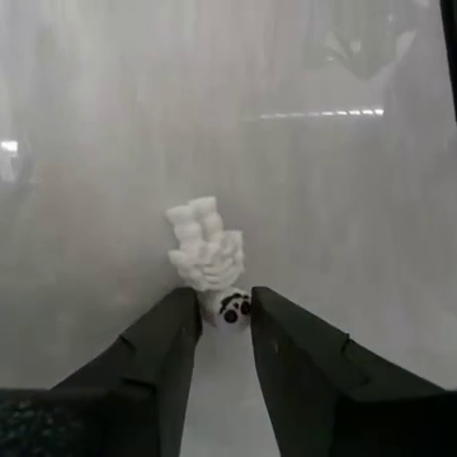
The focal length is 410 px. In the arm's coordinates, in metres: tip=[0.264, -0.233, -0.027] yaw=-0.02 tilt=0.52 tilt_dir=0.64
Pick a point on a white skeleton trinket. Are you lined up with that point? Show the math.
White skeleton trinket: at (206, 255)
Where the gripper would land: (213, 302)
Error right in the image ≈ 0.001 m
Error up in the image ≈ 0.012 m
Image right, in the arm's axes = (cos(yaw), sin(yaw)) = (cos(-0.02), sin(-0.02)) = (1.000, -0.020)
Image up, in the arm's axes = (-sin(yaw), cos(yaw)) = (0.020, 1.000)
Move = error right × image right + error up × image up = 0.001 × (1.000, -0.020) + 0.012 × (0.020, 1.000) = (0.001, 0.012) m
Goal = tip + move = (0.264, -0.233) + (0.001, 0.012) = (0.265, -0.221) m
Distance to move = √(0.001² + 0.012²) = 0.012 m
Lined up (within 0.02 m)? 0.012 < 0.02, so yes
